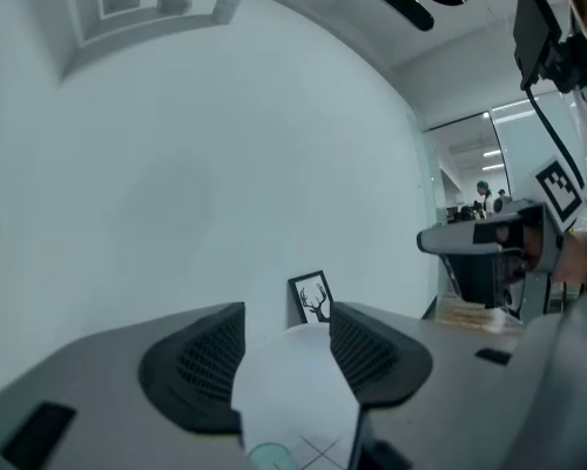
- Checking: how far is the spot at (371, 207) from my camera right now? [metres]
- Depth: 0.84 m.
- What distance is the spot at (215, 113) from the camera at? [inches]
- The spot at (215, 113) sits about 17 in away.
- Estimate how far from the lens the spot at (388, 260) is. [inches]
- Maybe 36 in.
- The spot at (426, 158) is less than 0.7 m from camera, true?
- no
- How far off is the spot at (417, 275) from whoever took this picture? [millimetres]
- About 1132 mm.
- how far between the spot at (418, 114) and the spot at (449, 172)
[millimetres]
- That's roughly 2215 mm.
